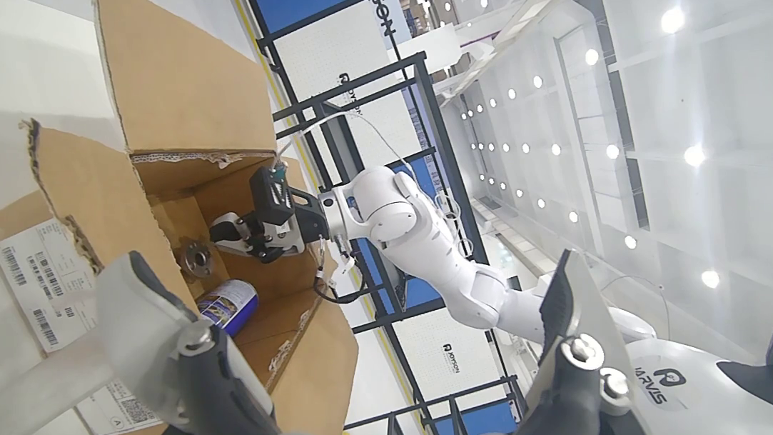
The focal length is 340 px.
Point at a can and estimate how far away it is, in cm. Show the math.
Pixel: (228, 301)
Opposite edges: (215, 290), (248, 318)
Size in pixels = √((248 - 215)² + (318 - 290)²) = 43 px
Real size ≈ 5.8 cm
Depth = focal length · real size / size in pixels = 340 · 5.8 / 43 = 45.9 cm
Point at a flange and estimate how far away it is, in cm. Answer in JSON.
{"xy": [198, 260], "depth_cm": 48.9}
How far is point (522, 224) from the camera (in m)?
6.65
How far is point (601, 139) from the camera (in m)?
4.98
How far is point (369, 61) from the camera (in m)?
2.98
